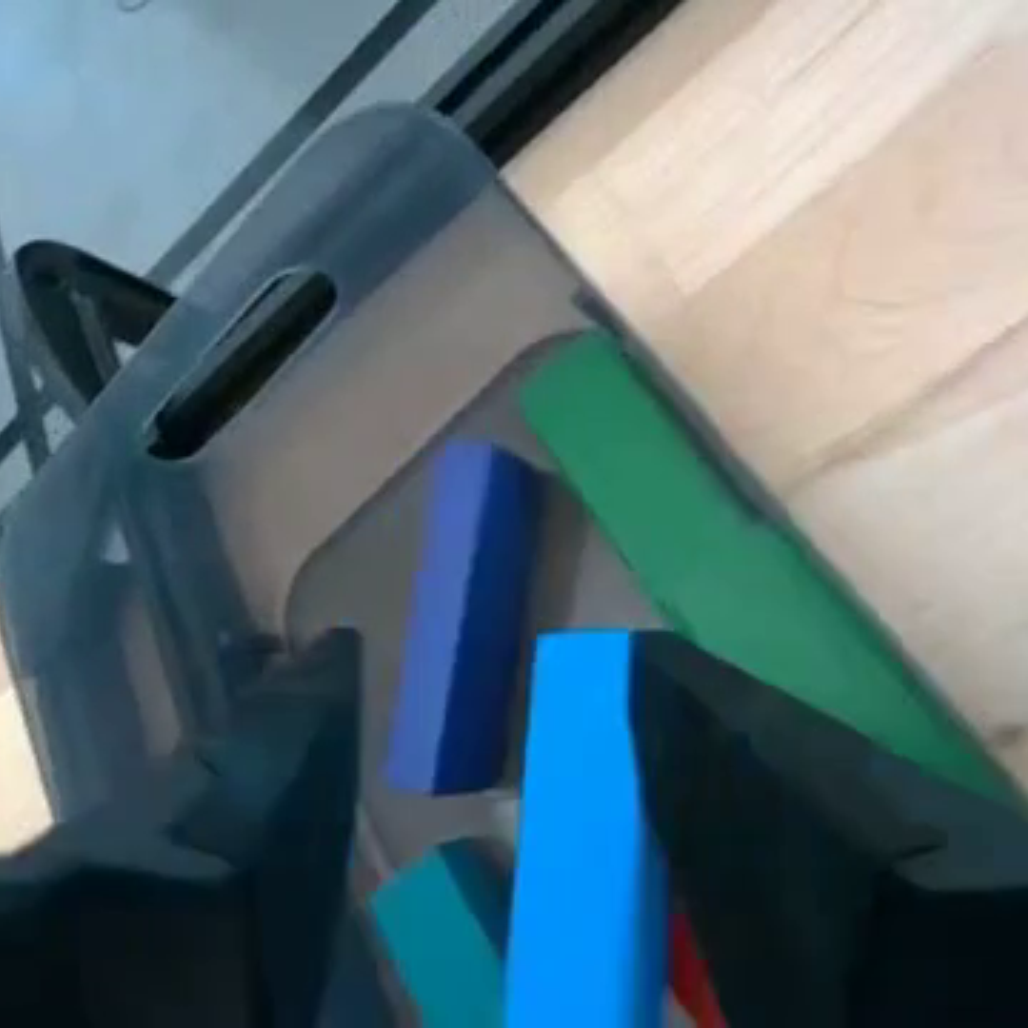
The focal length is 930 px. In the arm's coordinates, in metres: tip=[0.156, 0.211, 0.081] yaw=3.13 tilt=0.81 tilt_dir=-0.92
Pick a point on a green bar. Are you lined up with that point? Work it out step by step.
Green bar: at (715, 572)
Going straight down, the gripper lands at: (717, 719)
Error right in the image ~ 0.009 m
Error up in the image ~ 0.025 m
Image right, in the arm's axes = (cos(yaw), sin(yaw)) = (cos(3.13), sin(3.13)) = (-1.000, 0.012)
Image up, in the arm's axes = (-sin(yaw), cos(yaw)) = (-0.012, -1.000)
Move = error right * image right + error up * image up = 0.009 * (-1.000, 0.012) + 0.025 * (-0.012, -1.000) = (-0.009, -0.025) m
Goal = tip + move = (0.156, 0.211) + (-0.009, -0.025) = (0.147, 0.186) m
Length of the move = sqrt((-0.009)**2 + (-0.025)**2) = 0.027 m
Lined up (within 0.02 m)? 0.027 >= 0.02, so no
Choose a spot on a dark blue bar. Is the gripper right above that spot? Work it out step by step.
Dark blue bar: at (458, 615)
Going straight down, the gripper lands at: (717, 719)
Error right in the image ~ -0.045 m
Error up in the image ~ 0.022 m
Image right, in the arm's axes = (cos(yaw), sin(yaw)) = (cos(3.13), sin(3.13)) = (-1.000, 0.012)
Image up, in the arm's axes = (-sin(yaw), cos(yaw)) = (-0.012, -1.000)
Move = error right * image right + error up * image up = -0.045 * (-1.000, 0.012) + 0.022 * (-0.012, -1.000) = (0.045, -0.023) m
Goal = tip + move = (0.156, 0.211) + (0.045, -0.023) = (0.201, 0.188) m
Length of the move = sqrt(0.045**2 + (-0.023)**2) = 0.051 m
Lined up (within 0.02 m)? 0.051 >= 0.02, so no
